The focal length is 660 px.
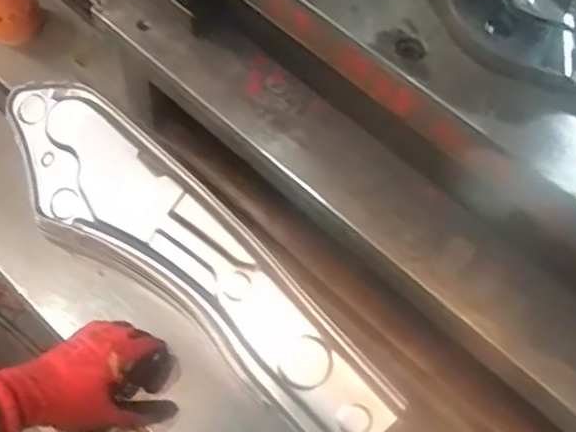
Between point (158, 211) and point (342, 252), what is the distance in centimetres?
16.8

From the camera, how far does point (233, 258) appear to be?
555 millimetres

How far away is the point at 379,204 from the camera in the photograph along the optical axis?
1.695 feet

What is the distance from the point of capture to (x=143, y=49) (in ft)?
1.86

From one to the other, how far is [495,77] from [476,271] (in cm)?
13.2

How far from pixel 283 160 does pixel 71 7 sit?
365mm

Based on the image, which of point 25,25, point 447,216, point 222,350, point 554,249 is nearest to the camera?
point 554,249

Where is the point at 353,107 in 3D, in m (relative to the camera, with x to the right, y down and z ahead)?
(0.047, -0.083, 0.534)

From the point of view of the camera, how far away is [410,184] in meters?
0.52

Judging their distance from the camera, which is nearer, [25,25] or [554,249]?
[554,249]

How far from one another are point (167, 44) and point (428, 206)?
0.25 m

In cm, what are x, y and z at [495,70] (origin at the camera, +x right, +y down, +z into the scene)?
(13.2, -9.3, 46.4)

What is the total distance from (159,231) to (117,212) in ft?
0.14

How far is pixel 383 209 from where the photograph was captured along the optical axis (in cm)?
51.4

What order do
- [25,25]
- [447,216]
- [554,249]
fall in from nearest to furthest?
[554,249] < [447,216] < [25,25]

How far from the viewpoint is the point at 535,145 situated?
451mm

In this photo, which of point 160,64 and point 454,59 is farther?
point 160,64

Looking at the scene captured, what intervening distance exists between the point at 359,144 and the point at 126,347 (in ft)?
0.82

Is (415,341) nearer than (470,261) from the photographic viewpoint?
No

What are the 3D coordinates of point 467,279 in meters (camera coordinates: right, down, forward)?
(0.124, 0.047, 0.488)

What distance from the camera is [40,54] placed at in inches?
30.10

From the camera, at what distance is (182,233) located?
1.859 feet

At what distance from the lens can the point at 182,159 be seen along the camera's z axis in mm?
637
